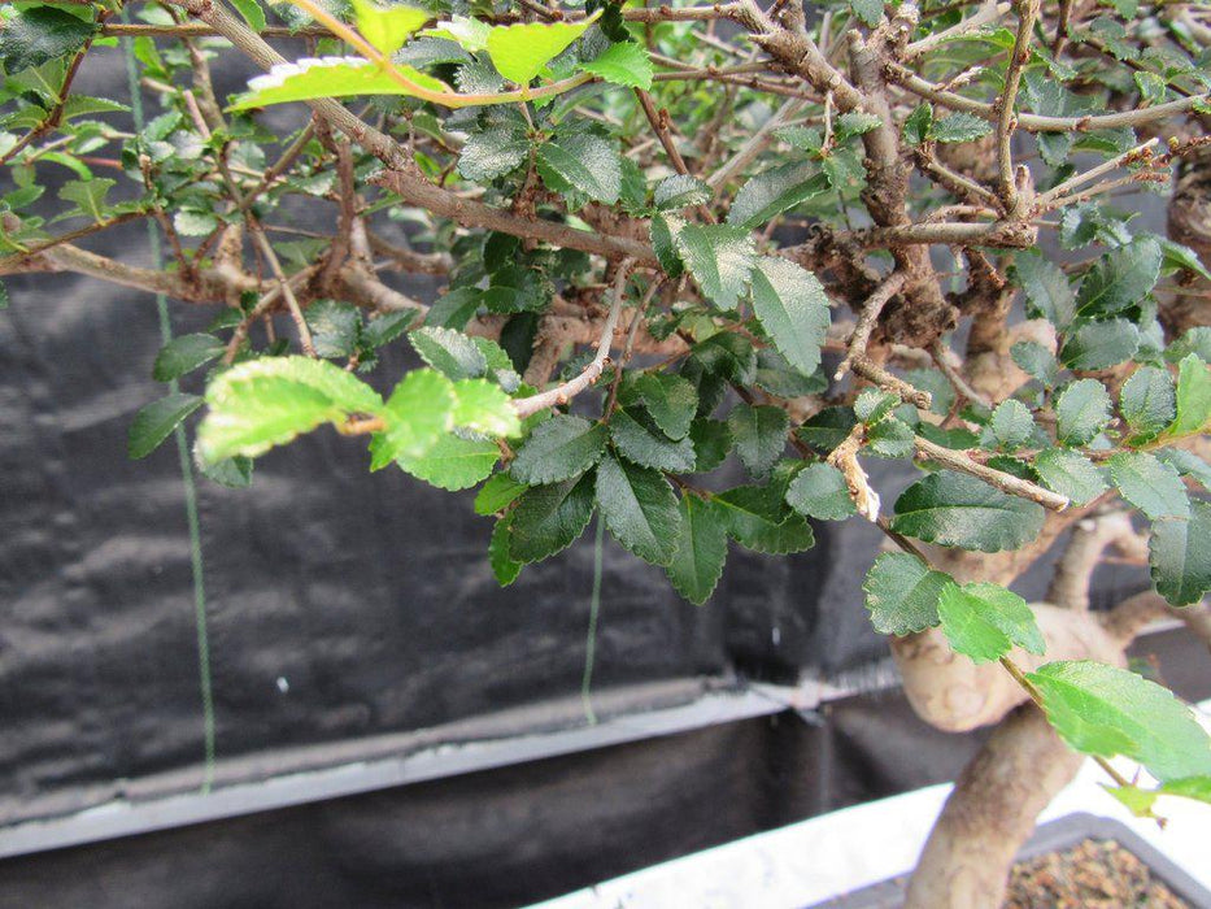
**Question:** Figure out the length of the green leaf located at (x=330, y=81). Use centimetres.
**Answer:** 2.9 centimetres

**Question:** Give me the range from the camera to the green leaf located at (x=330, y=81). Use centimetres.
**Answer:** 13.0 centimetres

